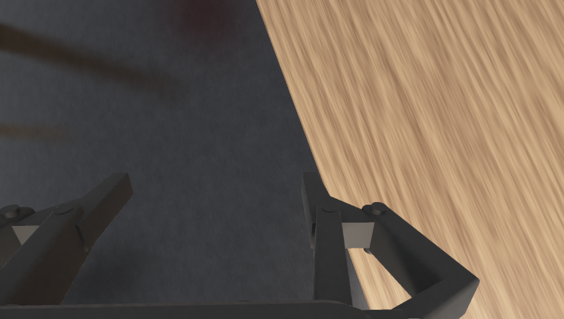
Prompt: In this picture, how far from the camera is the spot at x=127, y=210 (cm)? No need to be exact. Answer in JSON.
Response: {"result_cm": 131}

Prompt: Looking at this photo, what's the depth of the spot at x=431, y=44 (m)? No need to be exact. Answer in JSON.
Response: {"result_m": 0.25}

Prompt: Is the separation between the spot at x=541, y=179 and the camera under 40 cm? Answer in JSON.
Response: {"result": true}

